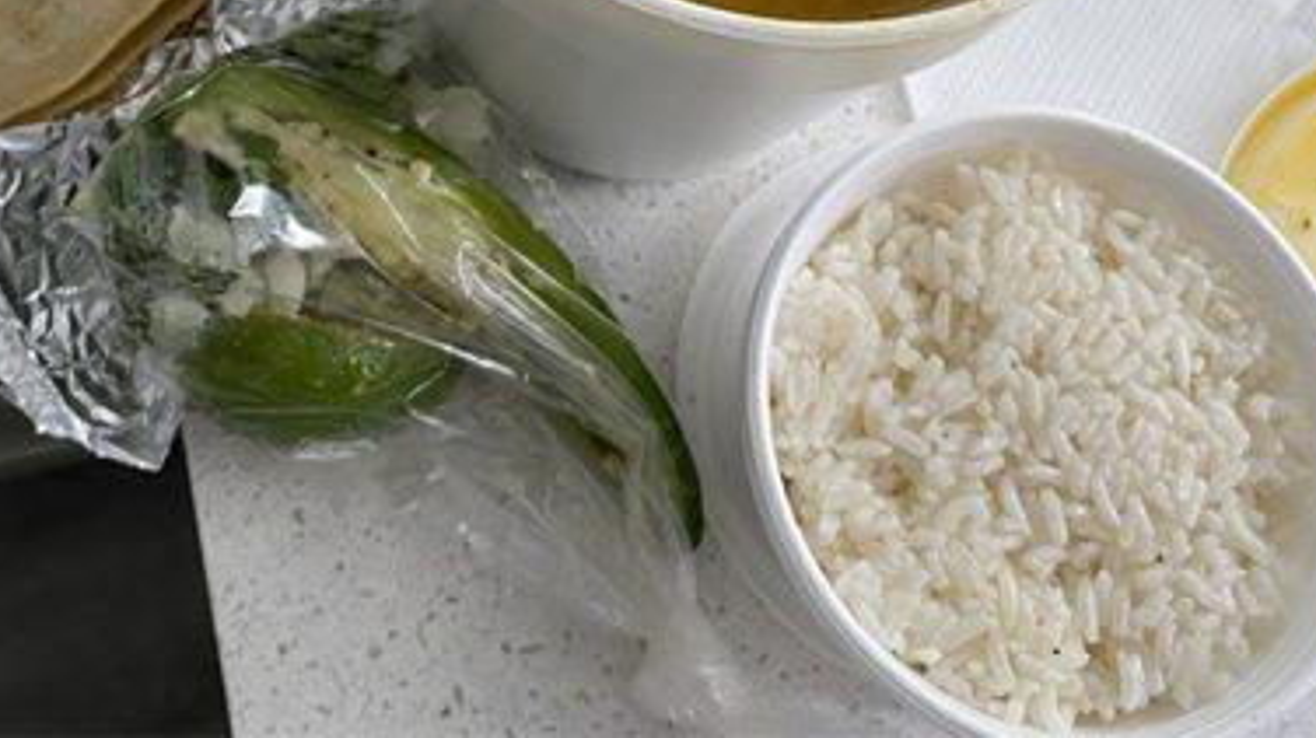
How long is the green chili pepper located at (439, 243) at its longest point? Approx. 100mm
